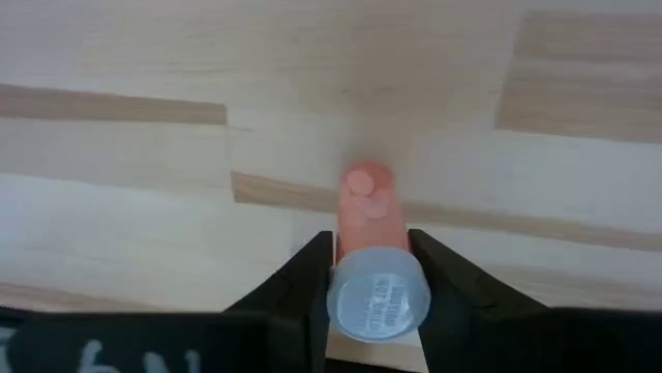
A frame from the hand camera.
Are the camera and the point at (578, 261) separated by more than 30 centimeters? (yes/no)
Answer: No.
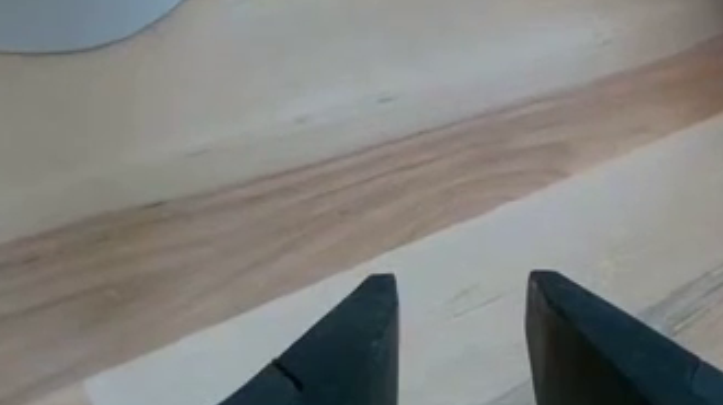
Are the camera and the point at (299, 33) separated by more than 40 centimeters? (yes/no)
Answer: No.
